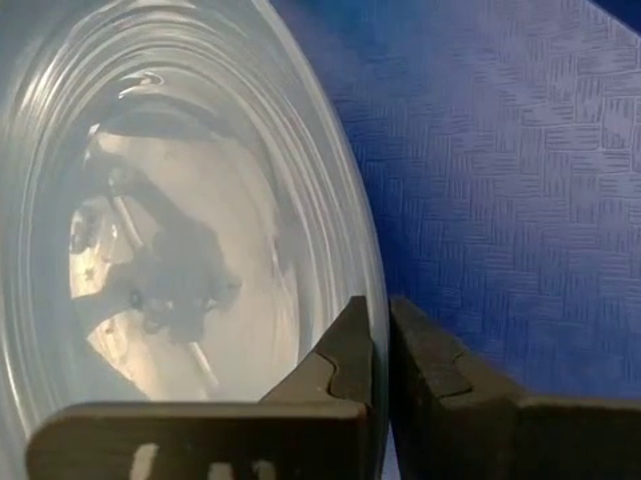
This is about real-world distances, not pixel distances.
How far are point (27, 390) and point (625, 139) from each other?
273mm

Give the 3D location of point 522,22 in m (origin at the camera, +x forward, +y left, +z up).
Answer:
(0.154, -0.073, 0.079)

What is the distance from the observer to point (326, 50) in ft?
0.646

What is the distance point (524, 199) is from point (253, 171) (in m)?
0.097

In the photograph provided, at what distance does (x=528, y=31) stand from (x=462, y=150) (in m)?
0.047

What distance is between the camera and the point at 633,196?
5.37 inches

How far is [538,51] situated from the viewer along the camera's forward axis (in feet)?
0.497

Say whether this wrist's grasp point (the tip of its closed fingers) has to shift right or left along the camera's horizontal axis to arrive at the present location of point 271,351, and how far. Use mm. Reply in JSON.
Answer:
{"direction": "left", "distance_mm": 30}

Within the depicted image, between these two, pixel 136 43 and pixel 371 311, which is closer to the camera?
pixel 371 311

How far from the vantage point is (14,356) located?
0.692 ft

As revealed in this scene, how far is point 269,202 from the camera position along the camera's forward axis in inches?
5.94

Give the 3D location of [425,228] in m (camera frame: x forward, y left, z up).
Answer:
(0.172, -0.042, 0.005)

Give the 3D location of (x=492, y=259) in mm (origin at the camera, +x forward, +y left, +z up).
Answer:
(158, -63, -7)

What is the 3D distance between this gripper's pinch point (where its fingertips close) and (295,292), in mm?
43

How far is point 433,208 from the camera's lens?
170 mm

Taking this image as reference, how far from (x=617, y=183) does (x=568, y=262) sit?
30mm

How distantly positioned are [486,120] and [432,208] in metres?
0.038

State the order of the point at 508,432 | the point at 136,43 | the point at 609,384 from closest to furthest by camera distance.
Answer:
1. the point at 508,432
2. the point at 609,384
3. the point at 136,43

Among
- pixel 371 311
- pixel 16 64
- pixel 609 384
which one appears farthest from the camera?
pixel 16 64

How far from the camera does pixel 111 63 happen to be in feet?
0.568

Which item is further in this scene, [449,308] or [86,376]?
[86,376]

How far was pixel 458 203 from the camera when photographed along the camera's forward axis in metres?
0.165

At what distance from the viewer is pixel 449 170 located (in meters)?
0.167

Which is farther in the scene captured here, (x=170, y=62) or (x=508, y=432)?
(x=170, y=62)

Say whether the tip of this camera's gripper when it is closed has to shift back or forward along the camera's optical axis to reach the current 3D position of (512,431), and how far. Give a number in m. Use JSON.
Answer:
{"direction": "back", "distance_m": 0.067}

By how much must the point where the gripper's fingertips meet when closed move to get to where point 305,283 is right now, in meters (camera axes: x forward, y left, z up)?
(0.034, 0.017, 0.005)

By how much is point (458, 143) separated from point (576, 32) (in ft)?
0.171
